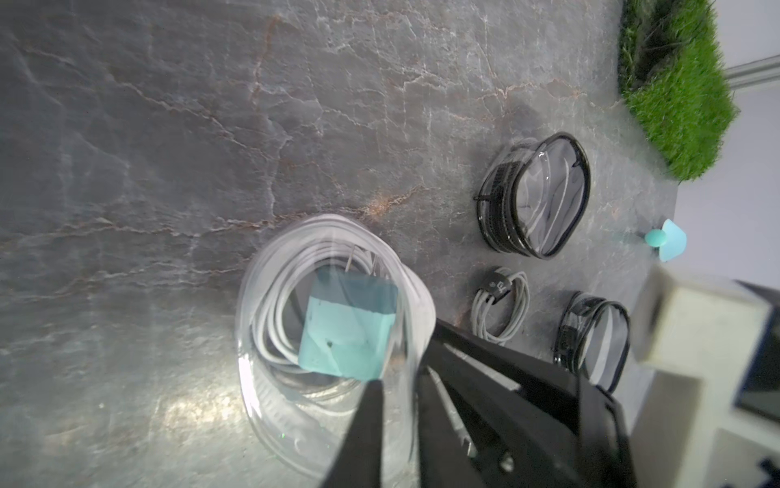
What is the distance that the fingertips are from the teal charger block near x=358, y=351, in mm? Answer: Approximately 28 millimetres.
